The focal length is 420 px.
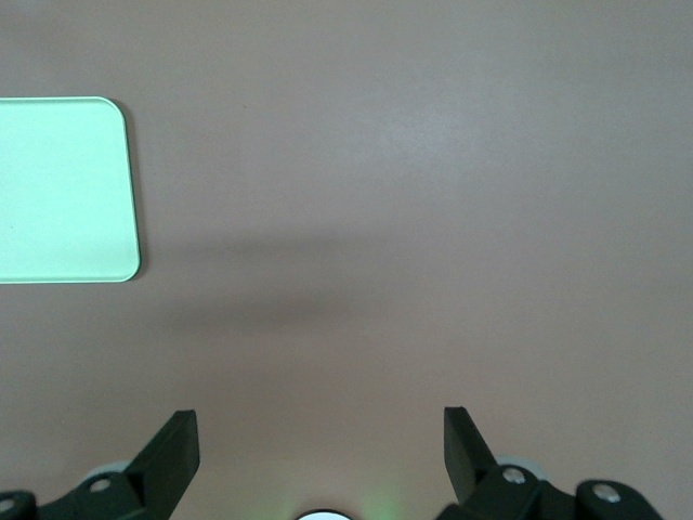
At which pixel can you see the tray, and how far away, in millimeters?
[66, 190], 611 millimeters

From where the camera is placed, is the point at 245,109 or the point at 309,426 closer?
the point at 245,109

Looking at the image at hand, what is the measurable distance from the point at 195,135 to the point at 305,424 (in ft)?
1.56

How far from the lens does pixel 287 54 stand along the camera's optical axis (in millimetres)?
567

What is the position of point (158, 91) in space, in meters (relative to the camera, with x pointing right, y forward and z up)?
(-0.267, 0.581, 0.238)

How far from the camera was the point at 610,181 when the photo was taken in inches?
23.25

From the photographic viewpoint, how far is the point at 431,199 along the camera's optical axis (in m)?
0.60

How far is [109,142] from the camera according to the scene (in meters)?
0.59

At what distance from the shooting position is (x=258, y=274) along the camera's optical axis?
0.63 m

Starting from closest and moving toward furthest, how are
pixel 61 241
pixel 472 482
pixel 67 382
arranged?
pixel 472 482
pixel 61 241
pixel 67 382

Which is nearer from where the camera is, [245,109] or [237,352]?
[245,109]

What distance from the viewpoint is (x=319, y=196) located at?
606mm

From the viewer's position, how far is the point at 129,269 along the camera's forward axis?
63.3 cm

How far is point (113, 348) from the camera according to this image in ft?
2.18

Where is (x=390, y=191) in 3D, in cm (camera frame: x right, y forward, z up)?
(5.9, 60.2, 10.1)

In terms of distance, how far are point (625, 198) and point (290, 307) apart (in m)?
0.51

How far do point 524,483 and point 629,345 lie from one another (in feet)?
2.20

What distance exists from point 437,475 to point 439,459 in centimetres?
2.9
